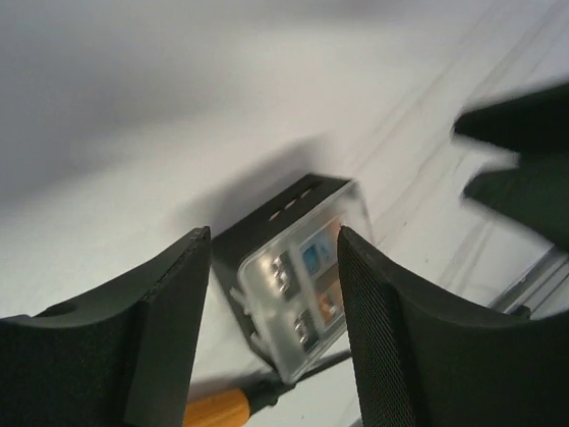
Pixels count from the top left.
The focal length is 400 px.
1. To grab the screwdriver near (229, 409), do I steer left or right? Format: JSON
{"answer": "left"}
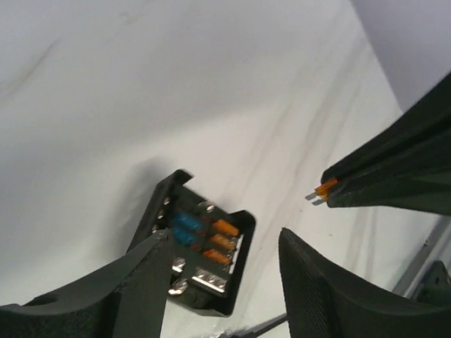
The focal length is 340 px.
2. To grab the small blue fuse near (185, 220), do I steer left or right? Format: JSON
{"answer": "left"}
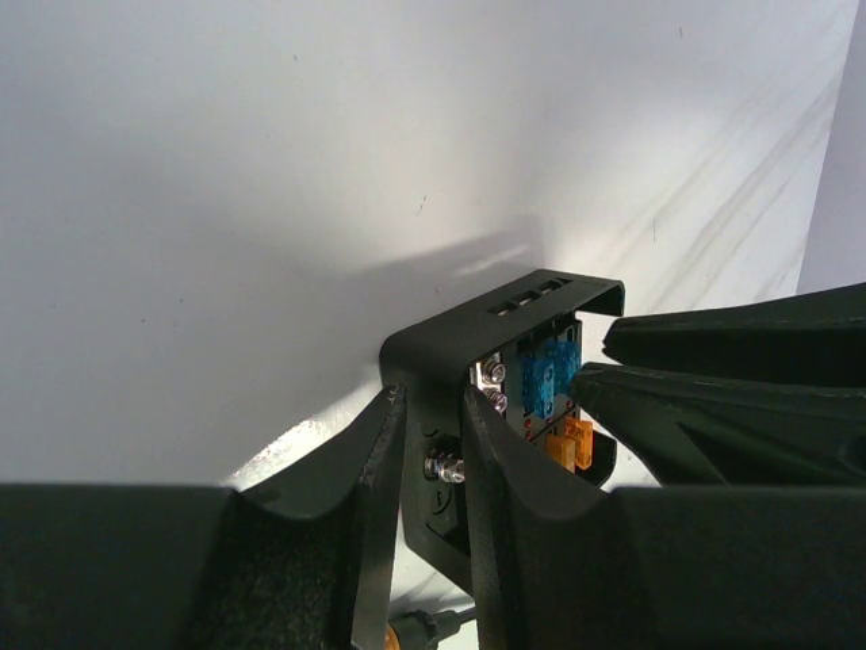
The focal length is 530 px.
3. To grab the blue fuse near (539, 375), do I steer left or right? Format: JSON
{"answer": "right"}
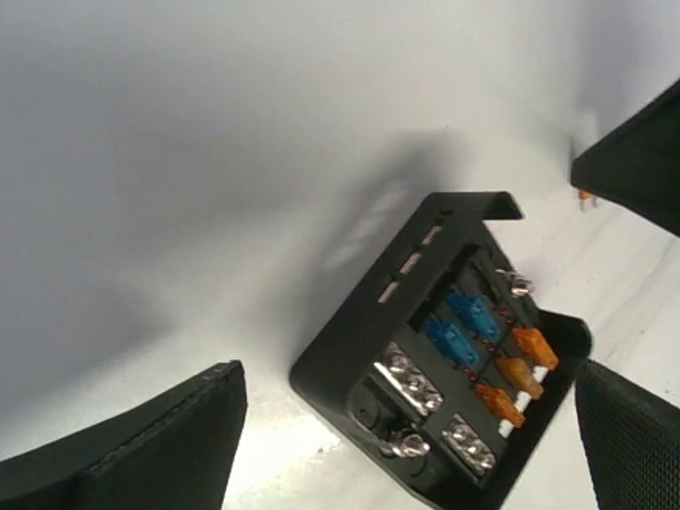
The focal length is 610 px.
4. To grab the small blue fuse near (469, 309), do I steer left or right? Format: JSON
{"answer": "right"}
